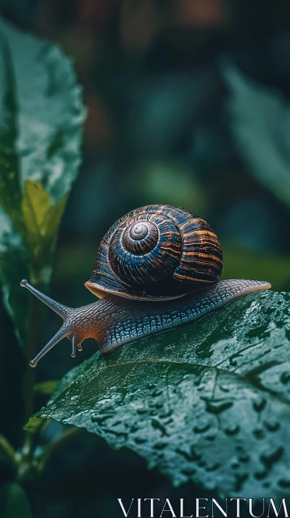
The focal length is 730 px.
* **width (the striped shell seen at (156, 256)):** 3 cm
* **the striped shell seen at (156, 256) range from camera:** 17 cm
